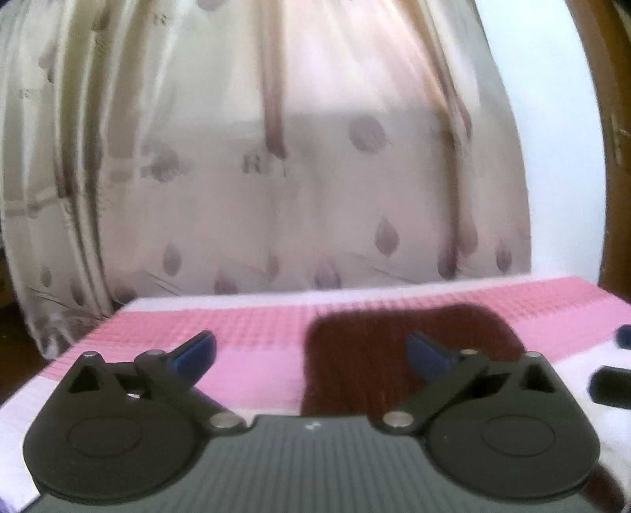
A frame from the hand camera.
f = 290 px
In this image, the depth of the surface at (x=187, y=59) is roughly 0.532 m.
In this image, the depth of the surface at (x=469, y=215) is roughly 0.579 m.
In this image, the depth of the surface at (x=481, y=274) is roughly 0.640 m.
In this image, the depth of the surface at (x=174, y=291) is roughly 0.682 m.
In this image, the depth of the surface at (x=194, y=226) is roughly 0.634 m.
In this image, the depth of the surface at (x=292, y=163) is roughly 0.588 m.
